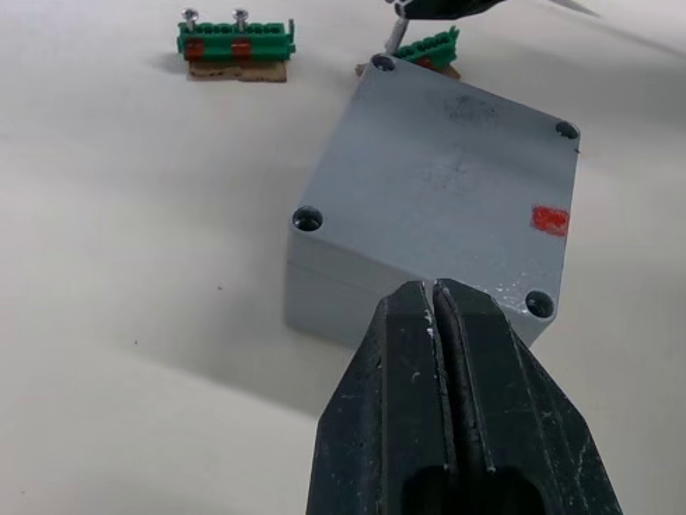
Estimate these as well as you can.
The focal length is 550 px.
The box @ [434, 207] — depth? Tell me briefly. It's roughly 14.2 cm from the lens.
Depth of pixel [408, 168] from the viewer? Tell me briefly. It's about 14.8 cm away.
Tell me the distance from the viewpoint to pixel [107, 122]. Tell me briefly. The depth is 20.5 cm.
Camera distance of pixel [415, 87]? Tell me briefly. It's about 16.0 cm away.
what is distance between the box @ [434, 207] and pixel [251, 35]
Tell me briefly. My estimate is 12.4 cm.
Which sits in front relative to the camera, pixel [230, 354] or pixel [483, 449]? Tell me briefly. Pixel [483, 449], I think.
